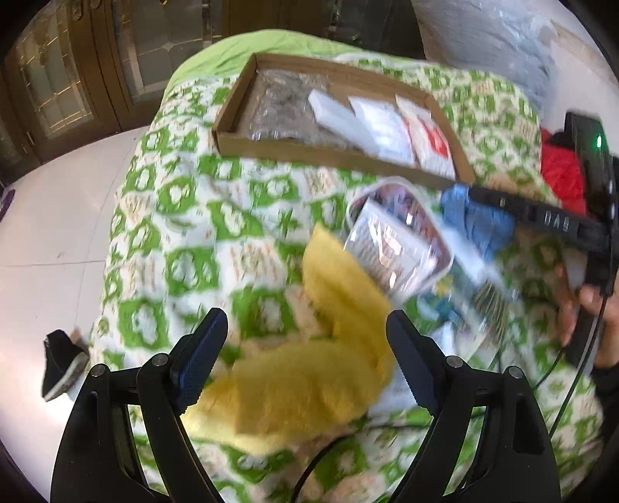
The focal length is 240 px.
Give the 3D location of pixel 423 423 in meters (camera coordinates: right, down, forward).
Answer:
(0.093, 0.134, 0.136)

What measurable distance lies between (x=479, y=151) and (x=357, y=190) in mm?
233

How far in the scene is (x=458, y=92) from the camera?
285 millimetres

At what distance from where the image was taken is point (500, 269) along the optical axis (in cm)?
21.6

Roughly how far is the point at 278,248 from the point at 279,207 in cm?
4.1

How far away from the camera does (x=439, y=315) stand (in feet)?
0.581

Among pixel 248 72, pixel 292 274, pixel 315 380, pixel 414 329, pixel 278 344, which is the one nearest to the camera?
pixel 414 329

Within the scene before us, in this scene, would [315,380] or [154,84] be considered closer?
[315,380]

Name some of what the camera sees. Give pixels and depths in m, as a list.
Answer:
- fluffy yellow cloth [310,387]: 0.107 m

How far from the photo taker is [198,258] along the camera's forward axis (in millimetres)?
162

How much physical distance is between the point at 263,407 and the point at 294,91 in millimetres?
304

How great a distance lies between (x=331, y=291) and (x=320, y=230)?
0.152ft

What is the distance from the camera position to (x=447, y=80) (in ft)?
0.930

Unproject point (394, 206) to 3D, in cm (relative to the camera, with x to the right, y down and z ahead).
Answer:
(7.3, -3.9, 18.6)

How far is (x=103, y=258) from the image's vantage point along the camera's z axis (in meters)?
0.589

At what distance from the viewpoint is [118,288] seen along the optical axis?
0.150 meters

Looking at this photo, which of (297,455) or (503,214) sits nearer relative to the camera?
(297,455)

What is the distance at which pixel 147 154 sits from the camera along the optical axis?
216mm
